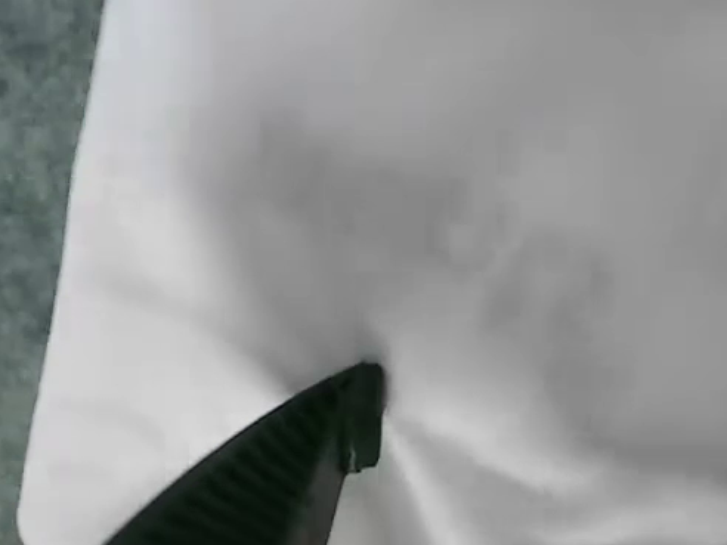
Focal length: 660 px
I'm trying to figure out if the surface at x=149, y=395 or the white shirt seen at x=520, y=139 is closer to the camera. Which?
The white shirt seen at x=520, y=139
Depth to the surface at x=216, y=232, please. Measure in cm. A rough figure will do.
~12 centimetres
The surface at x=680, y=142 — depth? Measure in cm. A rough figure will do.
~10 centimetres
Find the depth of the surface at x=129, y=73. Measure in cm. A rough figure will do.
~12 centimetres
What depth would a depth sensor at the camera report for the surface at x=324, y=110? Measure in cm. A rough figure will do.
~11 centimetres
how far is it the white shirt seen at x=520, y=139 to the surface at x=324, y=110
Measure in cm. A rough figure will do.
~3 centimetres
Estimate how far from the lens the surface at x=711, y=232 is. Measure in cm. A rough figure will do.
~10 centimetres
